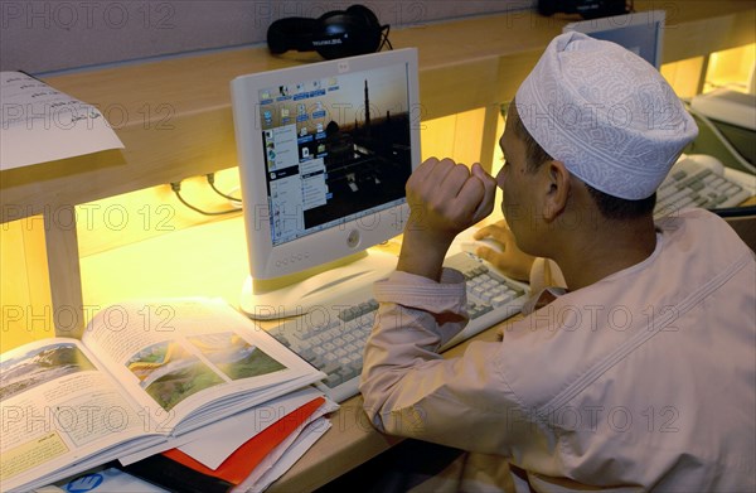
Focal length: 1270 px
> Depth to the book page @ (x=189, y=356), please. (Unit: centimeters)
160
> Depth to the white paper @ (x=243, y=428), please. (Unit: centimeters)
149
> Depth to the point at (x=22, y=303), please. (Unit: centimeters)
170
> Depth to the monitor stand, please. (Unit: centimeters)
183
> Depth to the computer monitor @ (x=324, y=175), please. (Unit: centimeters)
178
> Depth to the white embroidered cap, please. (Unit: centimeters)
144
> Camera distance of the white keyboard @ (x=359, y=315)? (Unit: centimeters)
175
